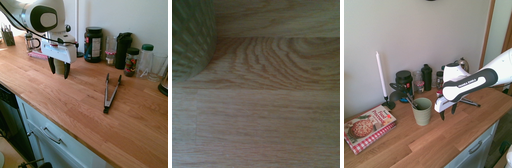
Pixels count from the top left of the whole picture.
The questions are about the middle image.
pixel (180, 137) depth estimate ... 19.4 cm
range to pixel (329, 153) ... 19.8 cm
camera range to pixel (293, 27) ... 20.4 cm
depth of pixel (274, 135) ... 19.8 cm
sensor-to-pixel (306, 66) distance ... 20.2 cm
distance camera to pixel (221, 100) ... 19.8 cm
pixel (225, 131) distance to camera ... 19.6 cm
